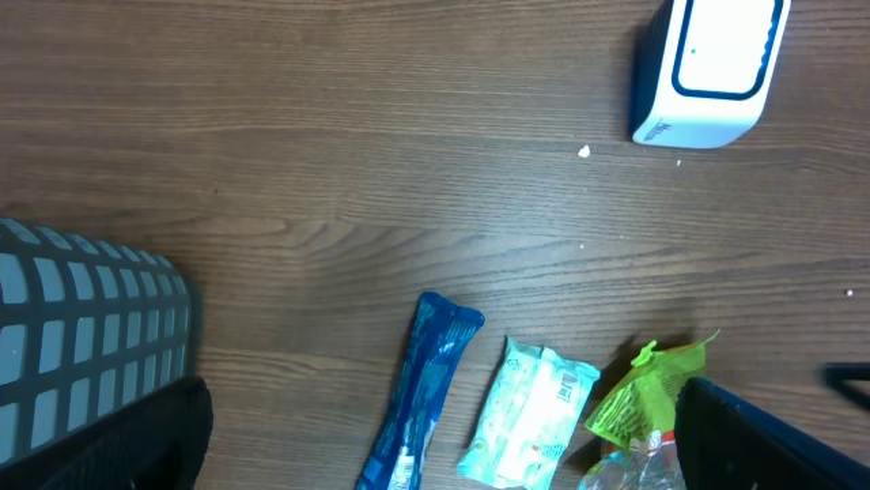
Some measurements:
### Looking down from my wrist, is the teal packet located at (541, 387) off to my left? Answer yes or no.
No.

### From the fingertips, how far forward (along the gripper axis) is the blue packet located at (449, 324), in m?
Projected onto the approach axis, the distance from the fingertips to the blue packet located at (449, 324) comes to 0.238m.

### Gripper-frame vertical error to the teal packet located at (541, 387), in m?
For the arm to point straight at the teal packet located at (541, 387), its up/down shift in the end effector's frame is 0.199m down.

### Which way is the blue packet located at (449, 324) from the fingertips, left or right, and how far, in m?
Compared with the fingertips, the blue packet located at (449, 324) sits off to the side by 0.010m right.

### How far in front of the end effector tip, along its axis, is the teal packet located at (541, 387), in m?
The forward offset of the teal packet located at (541, 387) from the gripper's fingertips along the gripper's axis is 0.212m.

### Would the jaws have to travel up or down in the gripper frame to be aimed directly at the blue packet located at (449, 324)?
In the tool frame, pointing straight at the blue packet located at (449, 324) requires the gripper to move down.

